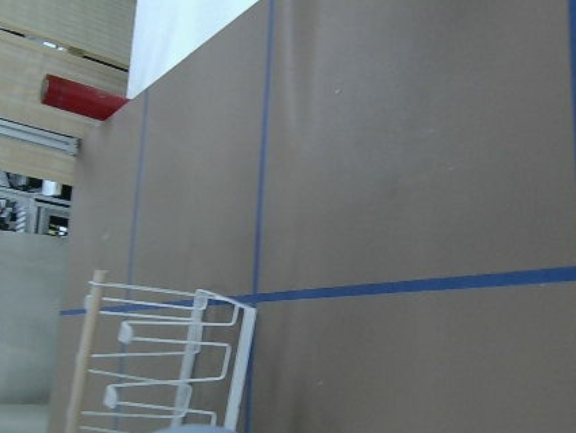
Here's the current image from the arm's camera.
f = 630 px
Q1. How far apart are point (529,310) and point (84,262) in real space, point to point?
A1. Around 1159 mm

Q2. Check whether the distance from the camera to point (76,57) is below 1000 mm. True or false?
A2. False

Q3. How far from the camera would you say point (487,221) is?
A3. Around 496 mm

